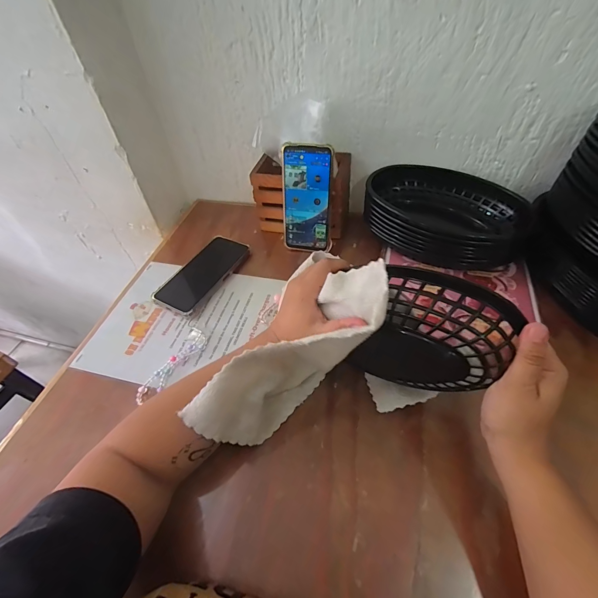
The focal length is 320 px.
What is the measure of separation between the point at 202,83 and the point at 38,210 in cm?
47.1

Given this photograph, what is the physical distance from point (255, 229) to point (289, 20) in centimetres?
29.8

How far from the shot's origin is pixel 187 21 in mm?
438

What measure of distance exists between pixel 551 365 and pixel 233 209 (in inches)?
21.71

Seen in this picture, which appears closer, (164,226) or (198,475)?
(198,475)

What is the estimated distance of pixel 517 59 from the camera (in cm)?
38.0

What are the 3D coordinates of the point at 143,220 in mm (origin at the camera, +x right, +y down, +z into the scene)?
(-292, -147, 594)

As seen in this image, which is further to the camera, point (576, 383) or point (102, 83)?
point (102, 83)

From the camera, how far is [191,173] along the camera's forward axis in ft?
1.995

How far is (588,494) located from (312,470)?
25.9cm

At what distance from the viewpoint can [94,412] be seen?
38.8cm

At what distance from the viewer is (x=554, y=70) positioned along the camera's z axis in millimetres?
378

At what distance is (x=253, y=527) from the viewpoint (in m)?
0.304

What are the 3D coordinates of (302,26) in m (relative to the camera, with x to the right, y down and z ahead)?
(0.004, -0.352, 0.410)

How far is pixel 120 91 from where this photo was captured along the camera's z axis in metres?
0.453

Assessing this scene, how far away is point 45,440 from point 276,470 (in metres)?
0.273

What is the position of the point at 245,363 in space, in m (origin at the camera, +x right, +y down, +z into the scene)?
(-0.048, 0.058, 0.285)

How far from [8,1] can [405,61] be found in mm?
501

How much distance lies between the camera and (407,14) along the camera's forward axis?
0.375 meters

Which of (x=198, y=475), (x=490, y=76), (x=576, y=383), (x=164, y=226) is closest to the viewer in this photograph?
(x=198, y=475)

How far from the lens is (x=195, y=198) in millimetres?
646

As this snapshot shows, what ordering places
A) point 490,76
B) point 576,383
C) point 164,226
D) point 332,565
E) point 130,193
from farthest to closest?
point 164,226 → point 130,193 → point 490,76 → point 576,383 → point 332,565

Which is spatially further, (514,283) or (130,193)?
(130,193)
